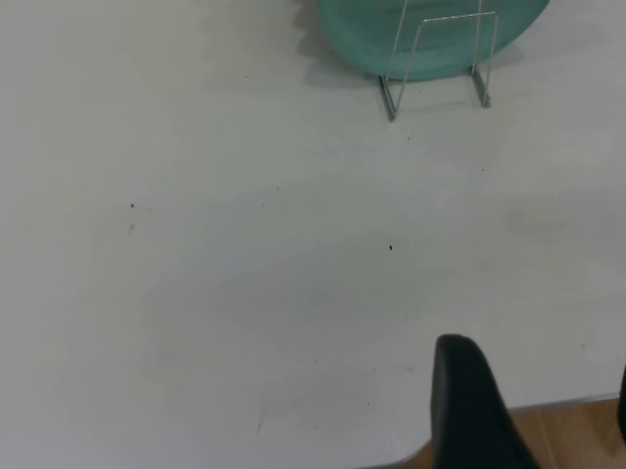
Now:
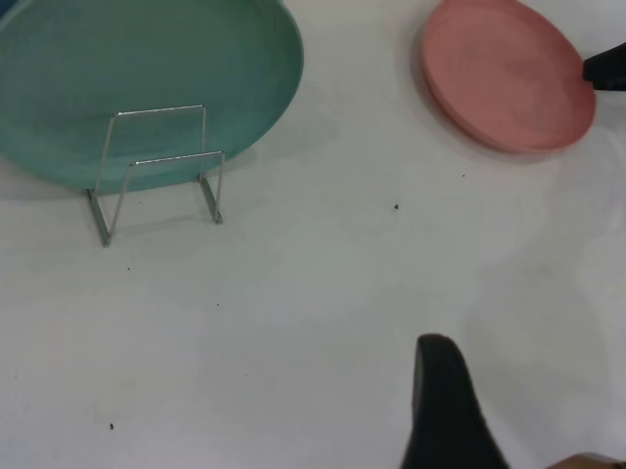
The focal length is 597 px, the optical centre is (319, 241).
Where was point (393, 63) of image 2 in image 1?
out of view
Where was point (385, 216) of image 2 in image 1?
out of view
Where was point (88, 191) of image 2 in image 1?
[380, 78]
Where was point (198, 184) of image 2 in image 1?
[469, 77]
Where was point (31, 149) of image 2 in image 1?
[345, 35]
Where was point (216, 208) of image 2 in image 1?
[485, 92]
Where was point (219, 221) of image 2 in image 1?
[487, 105]
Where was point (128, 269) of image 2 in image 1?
[408, 138]
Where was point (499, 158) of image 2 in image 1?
out of view
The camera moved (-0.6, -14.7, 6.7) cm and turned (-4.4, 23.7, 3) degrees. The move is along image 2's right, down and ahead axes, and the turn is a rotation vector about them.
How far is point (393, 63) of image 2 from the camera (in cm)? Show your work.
Match in image 1: out of view, so can't triangulate
Estimated depth ≈ 59.0 cm
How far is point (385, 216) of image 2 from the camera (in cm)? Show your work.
Match in image 1: out of view, so can't triangulate
Estimated depth ≈ 51.4 cm
